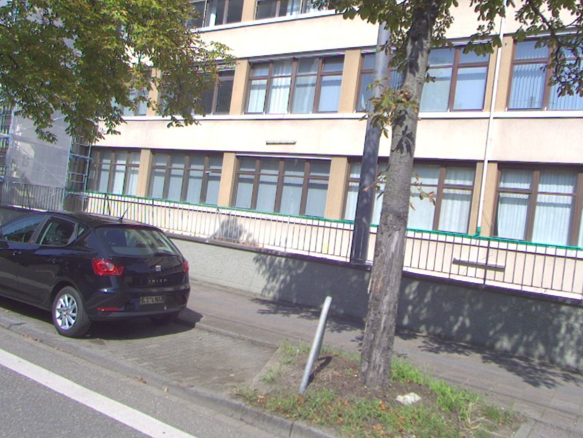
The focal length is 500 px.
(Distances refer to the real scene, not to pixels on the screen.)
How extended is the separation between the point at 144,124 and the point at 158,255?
72.1 feet

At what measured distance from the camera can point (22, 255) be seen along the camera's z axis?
6882 mm

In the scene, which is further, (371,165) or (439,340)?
(371,165)

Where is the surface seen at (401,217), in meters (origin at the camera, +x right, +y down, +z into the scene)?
(1.04, -0.02, 4.65)

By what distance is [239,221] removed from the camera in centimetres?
2266

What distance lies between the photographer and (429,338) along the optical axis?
8038 mm

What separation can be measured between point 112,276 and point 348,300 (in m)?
4.61

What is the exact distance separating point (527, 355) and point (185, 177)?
66.5 ft

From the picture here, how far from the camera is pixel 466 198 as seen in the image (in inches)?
691

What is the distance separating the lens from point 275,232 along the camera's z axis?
2144 cm

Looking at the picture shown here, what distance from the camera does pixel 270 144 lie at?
868 inches

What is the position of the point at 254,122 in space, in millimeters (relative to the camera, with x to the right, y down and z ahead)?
(-1632, -4147, 22718)

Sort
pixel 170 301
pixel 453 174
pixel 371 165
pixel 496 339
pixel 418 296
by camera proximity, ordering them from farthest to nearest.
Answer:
pixel 453 174 > pixel 371 165 > pixel 418 296 > pixel 496 339 > pixel 170 301

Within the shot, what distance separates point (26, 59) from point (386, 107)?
917cm

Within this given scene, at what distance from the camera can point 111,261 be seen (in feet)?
20.0

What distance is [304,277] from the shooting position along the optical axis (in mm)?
9837

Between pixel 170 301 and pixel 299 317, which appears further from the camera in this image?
pixel 299 317

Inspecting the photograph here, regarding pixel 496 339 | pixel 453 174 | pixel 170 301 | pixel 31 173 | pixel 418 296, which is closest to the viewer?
pixel 170 301

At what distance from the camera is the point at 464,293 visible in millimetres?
8051

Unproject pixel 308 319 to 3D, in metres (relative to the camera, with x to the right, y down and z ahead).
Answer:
(0.30, 1.67, 8.59)

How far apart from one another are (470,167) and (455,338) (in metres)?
10.6

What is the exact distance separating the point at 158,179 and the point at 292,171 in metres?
8.49

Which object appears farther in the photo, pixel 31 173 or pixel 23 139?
pixel 31 173
